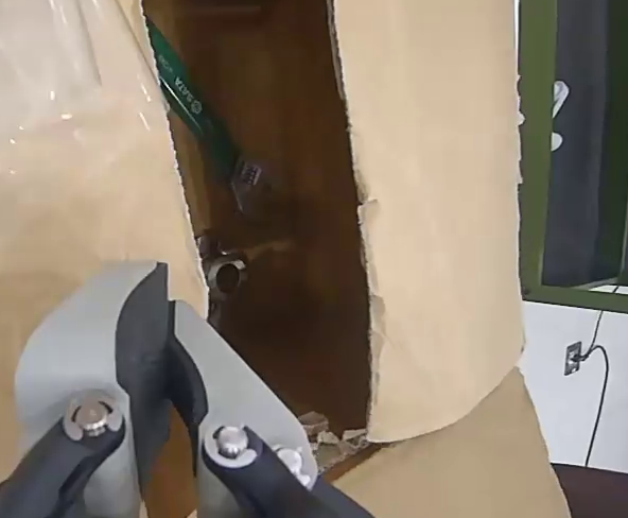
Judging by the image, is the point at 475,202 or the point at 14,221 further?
the point at 475,202

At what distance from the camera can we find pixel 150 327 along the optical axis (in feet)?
0.35

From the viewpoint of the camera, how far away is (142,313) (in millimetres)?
104

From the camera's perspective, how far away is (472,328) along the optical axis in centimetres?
23.9

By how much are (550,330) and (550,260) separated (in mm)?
1096

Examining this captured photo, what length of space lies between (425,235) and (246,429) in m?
0.14

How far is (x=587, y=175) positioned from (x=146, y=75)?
1135 mm

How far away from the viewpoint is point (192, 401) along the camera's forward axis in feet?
0.32

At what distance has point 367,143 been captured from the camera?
0.621 feet

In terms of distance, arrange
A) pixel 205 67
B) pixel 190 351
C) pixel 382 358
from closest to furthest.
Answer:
pixel 190 351, pixel 382 358, pixel 205 67

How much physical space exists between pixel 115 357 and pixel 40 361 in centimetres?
1.5

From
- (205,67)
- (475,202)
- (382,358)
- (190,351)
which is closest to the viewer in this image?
(190,351)

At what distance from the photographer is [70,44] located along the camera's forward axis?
0.12 m

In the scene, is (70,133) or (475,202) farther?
(475,202)

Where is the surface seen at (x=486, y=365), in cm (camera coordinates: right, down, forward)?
(7.5, 4.8, 24.9)

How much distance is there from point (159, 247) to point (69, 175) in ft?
0.11

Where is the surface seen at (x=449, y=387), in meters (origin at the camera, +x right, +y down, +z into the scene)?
(0.055, 0.054, 0.228)

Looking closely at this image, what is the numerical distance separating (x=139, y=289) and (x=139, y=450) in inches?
1.34

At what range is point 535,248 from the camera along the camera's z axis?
97.8 cm

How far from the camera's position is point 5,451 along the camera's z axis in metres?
0.11

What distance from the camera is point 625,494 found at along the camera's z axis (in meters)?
0.80

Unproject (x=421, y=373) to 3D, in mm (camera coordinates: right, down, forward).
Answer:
(42, 45, 215)
